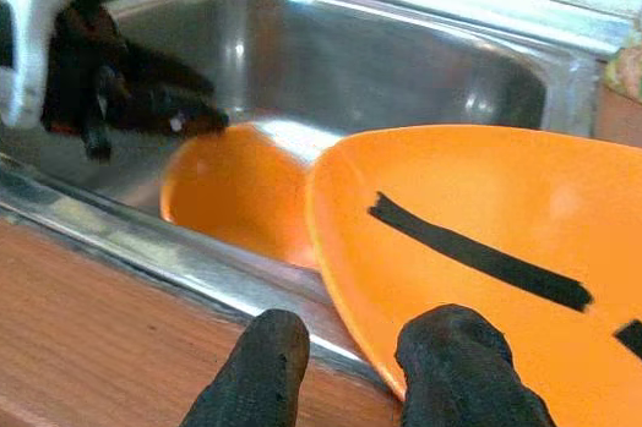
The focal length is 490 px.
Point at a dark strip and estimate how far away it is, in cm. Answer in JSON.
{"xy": [542, 283], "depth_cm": 19.6}
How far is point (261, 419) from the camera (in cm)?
6.7
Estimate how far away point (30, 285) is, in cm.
17.9
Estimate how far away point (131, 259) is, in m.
0.19
